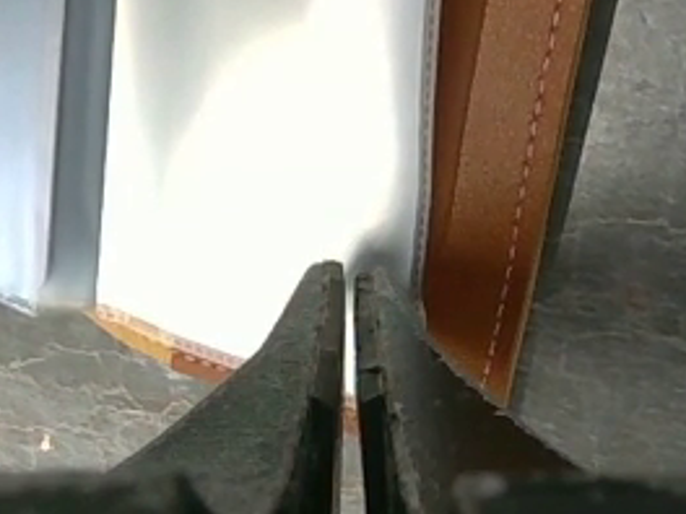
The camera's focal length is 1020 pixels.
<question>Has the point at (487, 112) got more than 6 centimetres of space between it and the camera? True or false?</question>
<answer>true</answer>
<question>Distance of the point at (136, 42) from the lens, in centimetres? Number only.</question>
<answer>15.8</answer>
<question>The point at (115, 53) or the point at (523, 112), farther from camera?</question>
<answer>point at (115, 53)</answer>
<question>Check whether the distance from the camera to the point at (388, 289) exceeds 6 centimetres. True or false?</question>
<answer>true</answer>
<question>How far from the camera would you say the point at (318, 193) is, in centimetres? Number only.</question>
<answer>14.9</answer>
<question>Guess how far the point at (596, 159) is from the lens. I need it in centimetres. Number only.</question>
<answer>13.5</answer>
